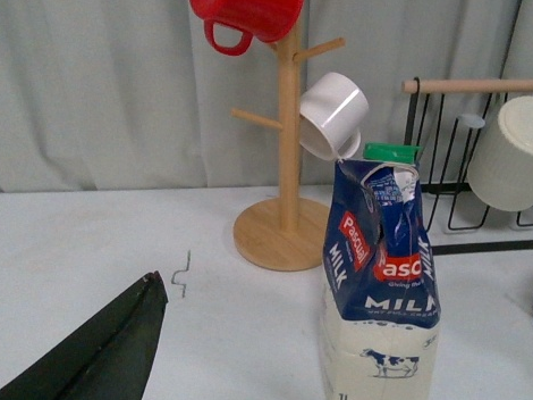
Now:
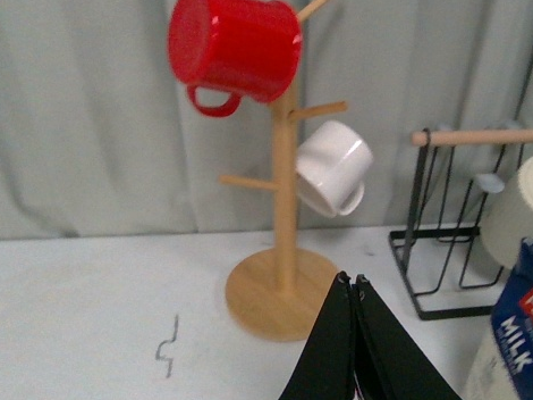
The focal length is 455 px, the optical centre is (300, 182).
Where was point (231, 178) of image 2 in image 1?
[242, 113]
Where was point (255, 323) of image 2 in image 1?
[262, 255]
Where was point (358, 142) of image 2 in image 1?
[357, 91]
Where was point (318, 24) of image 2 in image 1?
out of view
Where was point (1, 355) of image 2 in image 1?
[32, 280]
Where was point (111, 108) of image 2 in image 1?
[132, 60]
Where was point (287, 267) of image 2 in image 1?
[291, 206]
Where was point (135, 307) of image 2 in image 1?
[151, 244]
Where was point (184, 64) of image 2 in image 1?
[203, 0]
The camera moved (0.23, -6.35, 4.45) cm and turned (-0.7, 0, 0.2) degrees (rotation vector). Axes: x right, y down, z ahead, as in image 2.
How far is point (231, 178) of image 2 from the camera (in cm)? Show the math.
Match in image 1: (242, 113)
Lens distortion: small
Corrected for the turn = (242, 113) rotated by (0.7, 0, -0.2) degrees = (242, 108)
Shift in y = 108 − 178 = -70 px
Pixels from centre = 108 − 182 = -74 px
Depth = (focal length × move down − pixels from centre × move ahead) / shift = (455 × (-6.35) − (-74) × 4.45) / (-70) = (-2889.25 − (-329.3)) / (-70) = -2559.95 / (-70) = 36.6 cm
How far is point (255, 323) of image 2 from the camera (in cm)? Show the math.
Match in image 1: (262, 255)
Lens distortion: small
Corrected for the turn = (262, 255) rotated by (0.7, 0, -0.2) degrees = (262, 249)
Shift in y = 249 − 323 = -74 px
Pixels from centre = 249 − 182 = 67 px
Depth = (focal length × move down − pixels from centre × move ahead) / shift = (455 × (-6.35) − 67 × 4.45) / (-74) = (-2889.25 − 298.15) / (-74) = -3187.4 / (-74) = 43.1 cm
